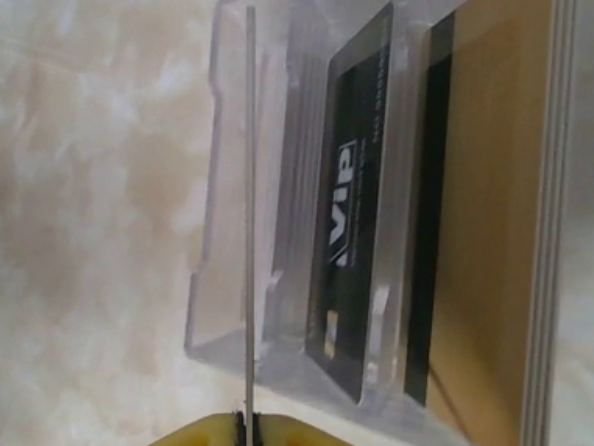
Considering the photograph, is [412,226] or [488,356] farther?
[412,226]

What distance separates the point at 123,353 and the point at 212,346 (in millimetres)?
53

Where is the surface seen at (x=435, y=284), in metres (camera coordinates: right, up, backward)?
(0.028, -0.012, -0.127)

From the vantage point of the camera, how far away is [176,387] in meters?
0.24

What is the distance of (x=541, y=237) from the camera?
0.10m

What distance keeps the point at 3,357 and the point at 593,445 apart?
27.9 centimetres

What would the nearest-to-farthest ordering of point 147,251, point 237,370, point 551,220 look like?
point 551,220
point 237,370
point 147,251

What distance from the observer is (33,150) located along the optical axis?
0.31m

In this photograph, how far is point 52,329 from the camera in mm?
290

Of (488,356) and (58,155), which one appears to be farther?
(58,155)

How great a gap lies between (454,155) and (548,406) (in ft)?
0.17

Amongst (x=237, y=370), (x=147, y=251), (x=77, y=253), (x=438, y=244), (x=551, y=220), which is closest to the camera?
(x=551, y=220)

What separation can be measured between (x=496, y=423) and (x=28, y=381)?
0.26m

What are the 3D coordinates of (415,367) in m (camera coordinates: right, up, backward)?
(0.024, -0.029, -0.128)

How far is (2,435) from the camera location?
12.22 inches

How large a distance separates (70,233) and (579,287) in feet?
0.72

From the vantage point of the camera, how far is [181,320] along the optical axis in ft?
0.78

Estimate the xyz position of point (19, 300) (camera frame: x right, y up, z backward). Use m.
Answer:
(-0.145, -0.040, -0.309)

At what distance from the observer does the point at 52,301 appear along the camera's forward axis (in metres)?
0.29

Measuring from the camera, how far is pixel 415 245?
0.13 metres

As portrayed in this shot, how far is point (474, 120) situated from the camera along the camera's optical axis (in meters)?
0.12

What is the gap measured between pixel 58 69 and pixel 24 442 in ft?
0.62

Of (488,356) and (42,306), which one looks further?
(42,306)
